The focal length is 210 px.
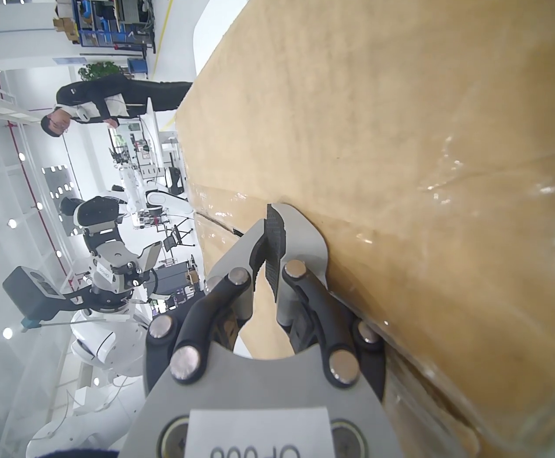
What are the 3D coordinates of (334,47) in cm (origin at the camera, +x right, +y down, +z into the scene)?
(2.0, -6.2, 6.9)

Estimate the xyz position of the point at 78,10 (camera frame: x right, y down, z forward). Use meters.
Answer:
(-3.526, -3.874, 3.015)

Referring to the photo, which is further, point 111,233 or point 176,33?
point 176,33

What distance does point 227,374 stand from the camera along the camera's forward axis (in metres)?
0.055

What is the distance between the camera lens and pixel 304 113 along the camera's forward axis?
8.8 cm

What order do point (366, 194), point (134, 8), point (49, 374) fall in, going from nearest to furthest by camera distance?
1. point (366, 194)
2. point (134, 8)
3. point (49, 374)

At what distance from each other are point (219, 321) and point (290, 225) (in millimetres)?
50

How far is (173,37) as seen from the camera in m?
2.738

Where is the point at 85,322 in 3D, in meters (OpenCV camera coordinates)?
(-0.298, 0.145, 0.307)

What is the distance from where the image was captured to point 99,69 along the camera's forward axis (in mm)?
4097

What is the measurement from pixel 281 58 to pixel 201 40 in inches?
24.88

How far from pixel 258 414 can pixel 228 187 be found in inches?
5.96

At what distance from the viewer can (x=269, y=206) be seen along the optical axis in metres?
0.114

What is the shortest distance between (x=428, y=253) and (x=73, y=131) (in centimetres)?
765.0

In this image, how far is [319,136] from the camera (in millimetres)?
85

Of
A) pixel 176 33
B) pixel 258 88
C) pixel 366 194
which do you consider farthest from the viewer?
pixel 176 33

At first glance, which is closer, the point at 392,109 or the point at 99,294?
the point at 392,109

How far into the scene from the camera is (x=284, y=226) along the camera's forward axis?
0.324 feet

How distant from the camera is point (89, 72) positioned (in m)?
4.089

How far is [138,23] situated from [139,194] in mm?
4179

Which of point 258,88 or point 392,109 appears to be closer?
point 392,109

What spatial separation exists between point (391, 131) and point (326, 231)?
0.157 feet

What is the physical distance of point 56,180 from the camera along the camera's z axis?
5003 millimetres
